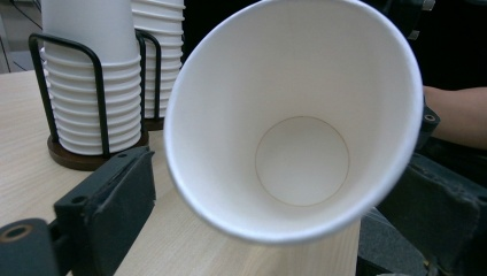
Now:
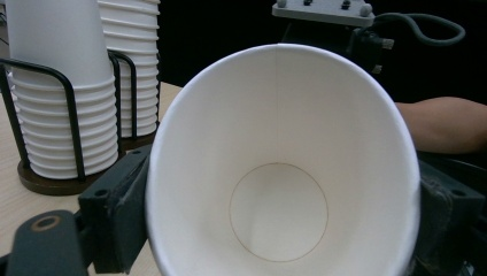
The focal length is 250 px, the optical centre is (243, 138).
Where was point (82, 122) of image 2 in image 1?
[108, 100]
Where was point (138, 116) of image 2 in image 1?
[161, 98]
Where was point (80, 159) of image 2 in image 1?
[106, 136]
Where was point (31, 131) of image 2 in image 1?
[61, 107]
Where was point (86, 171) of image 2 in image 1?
[111, 149]
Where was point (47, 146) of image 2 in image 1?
[75, 122]
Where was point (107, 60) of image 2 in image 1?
[134, 39]
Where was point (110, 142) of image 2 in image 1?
[134, 121]
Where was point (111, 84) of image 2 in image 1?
[137, 63]
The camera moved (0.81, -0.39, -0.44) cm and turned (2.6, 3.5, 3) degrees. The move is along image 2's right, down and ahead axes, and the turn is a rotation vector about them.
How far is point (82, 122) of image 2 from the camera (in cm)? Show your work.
Same point in image 1: (108, 100)
Lens distortion: small
Without the rotation = (108, 100) rotated by (-2.6, -3.5, -3) degrees = (87, 118)
Parallax in x = 87 − 82 = 5 px, too small to triangulate
Depth by eye ≈ 24.0 cm
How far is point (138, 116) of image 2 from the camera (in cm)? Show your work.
Same point in image 1: (161, 98)
Lens distortion: small
Without the rotation = (161, 98) rotated by (-2.6, -3.5, -3) degrees = (143, 114)
Parallax in x = 143 − 138 = 5 px, too small to triangulate
Depth by eye ≈ 34.2 cm
